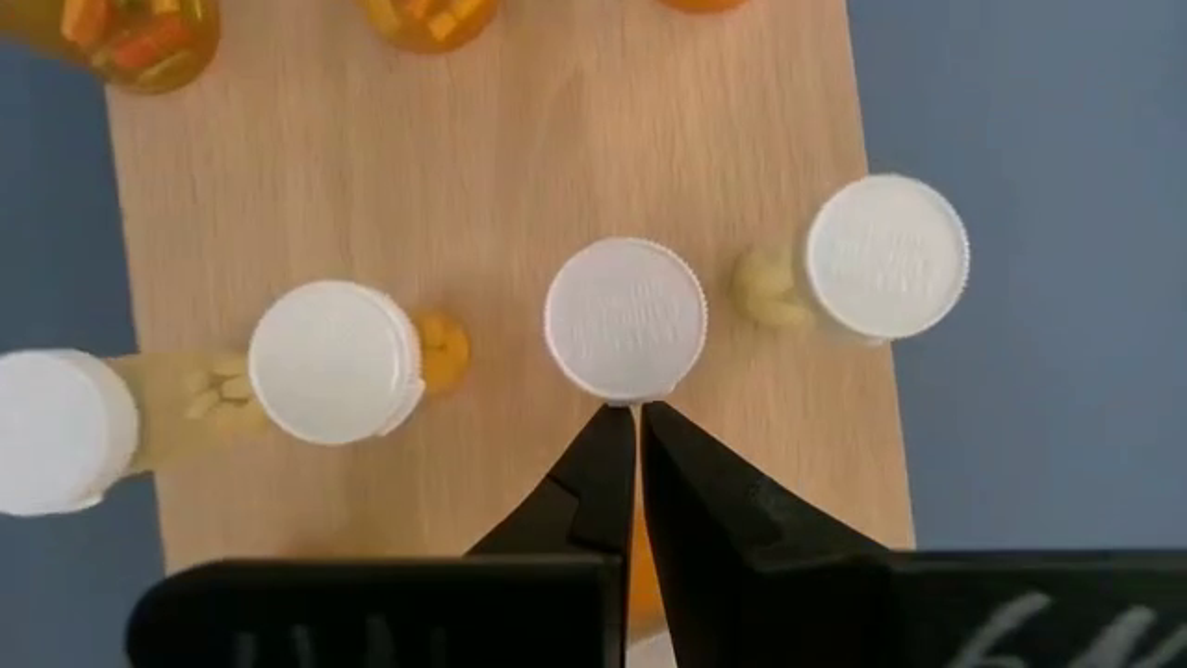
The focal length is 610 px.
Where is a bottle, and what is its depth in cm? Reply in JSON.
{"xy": [427, 26], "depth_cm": 15.1}
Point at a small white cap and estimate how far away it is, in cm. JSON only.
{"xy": [624, 307], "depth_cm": 9.9}
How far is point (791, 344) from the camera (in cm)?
16.2
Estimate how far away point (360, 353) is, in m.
0.098
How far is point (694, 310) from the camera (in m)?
0.099
